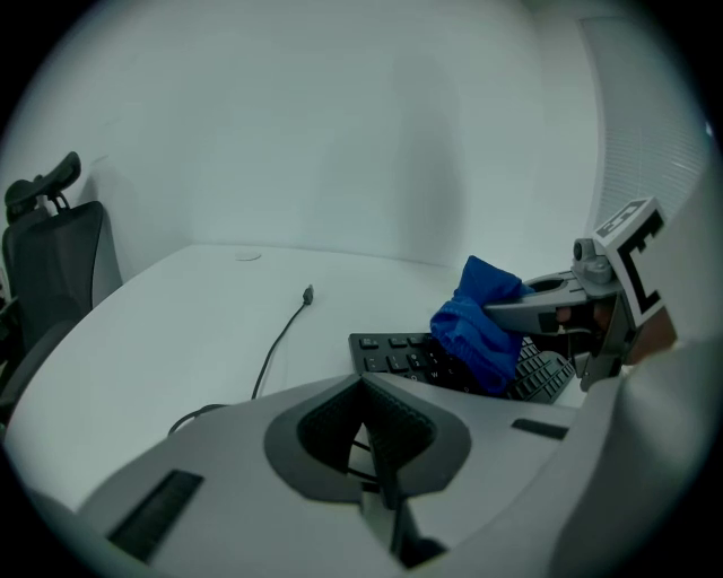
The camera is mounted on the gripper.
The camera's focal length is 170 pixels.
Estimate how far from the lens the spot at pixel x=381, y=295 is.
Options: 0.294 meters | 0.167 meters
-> 0.294 meters
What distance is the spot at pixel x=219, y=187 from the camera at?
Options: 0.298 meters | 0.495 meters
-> 0.298 meters
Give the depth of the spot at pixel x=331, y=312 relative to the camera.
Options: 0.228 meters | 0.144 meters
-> 0.228 meters
